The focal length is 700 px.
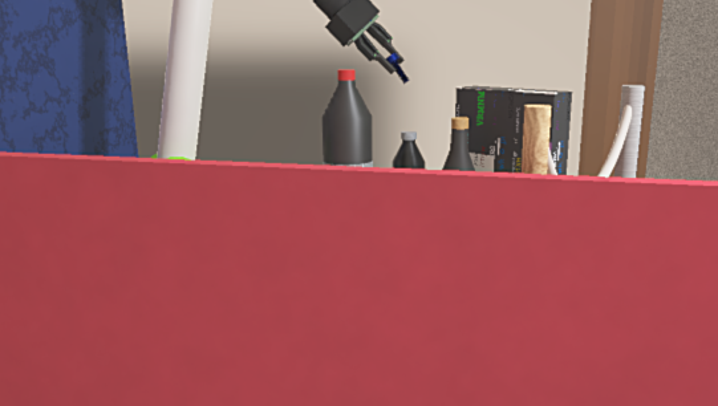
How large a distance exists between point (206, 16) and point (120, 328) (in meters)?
0.66

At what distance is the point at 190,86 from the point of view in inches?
48.05

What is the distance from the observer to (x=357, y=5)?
140.7cm

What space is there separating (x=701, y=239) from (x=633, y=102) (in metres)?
0.30

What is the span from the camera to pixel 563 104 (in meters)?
1.15

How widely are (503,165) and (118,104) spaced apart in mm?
828

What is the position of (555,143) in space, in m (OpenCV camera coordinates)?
(0.328, -0.099, 1.156)

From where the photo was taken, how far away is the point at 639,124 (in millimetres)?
827

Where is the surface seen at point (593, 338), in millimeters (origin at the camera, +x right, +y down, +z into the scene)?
(207, 120, 600)

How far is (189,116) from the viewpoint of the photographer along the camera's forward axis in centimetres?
122.9

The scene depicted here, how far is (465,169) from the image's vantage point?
120.6cm

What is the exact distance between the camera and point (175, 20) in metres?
1.21

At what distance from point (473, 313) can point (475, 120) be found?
2.236 feet

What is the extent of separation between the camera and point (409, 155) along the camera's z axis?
1339 millimetres

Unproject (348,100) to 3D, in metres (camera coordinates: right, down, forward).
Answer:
(-0.017, -0.174, 1.199)

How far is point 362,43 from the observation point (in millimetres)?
1394
